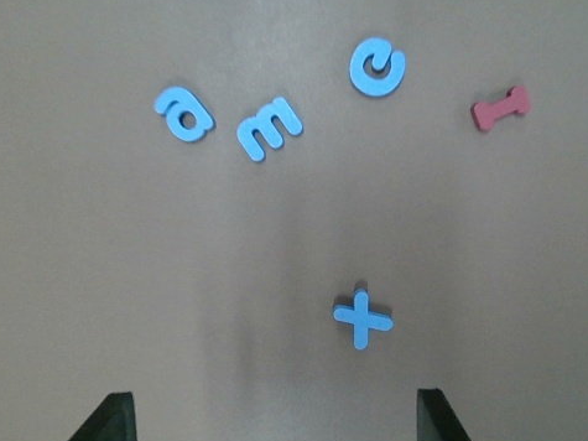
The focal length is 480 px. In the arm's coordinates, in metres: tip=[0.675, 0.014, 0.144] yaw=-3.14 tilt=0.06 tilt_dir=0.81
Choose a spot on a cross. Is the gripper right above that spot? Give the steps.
Cross: at (364, 318)
Spot straight below the gripper: (298, 282)
Gap right in the picture: about 0.042 m
Gap up in the picture: about -0.022 m
Picture right, in the arm's axes = (cos(yaw), sin(yaw)) = (cos(-3.14), sin(-3.14)) = (-1.000, -0.002)
Picture up, in the arm's axes = (-sin(yaw), cos(yaw)) = (0.002, -1.000)
Move = gap right * picture right + gap up * picture up = 0.042 * (-1.000, -0.002) + (-0.022) * (0.002, -1.000) = (-0.042, 0.022) m
Goal = tip + move = (0.675, 0.014) + (-0.042, 0.022) = (0.633, 0.036) m
Distance to move = sqrt((-0.042)^2 + 0.022^2) = 0.047 m
Lined up (within 0.02 m)? 0.047 >= 0.02, so no
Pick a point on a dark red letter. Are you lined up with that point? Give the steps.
Dark red letter: at (501, 108)
Spot straight below the gripper: (298, 282)
Gap right in the picture: about 0.121 m
Gap up in the picture: about 0.106 m
Picture right, in the arm's axes = (cos(yaw), sin(yaw)) = (cos(-3.14), sin(-3.14)) = (-1.000, -0.002)
Picture up, in the arm's axes = (-sin(yaw), cos(yaw)) = (0.002, -1.000)
Move = gap right * picture right + gap up * picture up = 0.121 * (-1.000, -0.002) + 0.106 * (0.002, -1.000) = (-0.121, -0.106) m
Goal = tip + move = (0.675, 0.014) + (-0.121, -0.106) = (0.554, -0.092) m
Distance to move = sqrt((-0.121)^2 + (-0.106)^2) = 0.161 m
Lined up (within 0.02 m)? 0.161 >= 0.02, so no
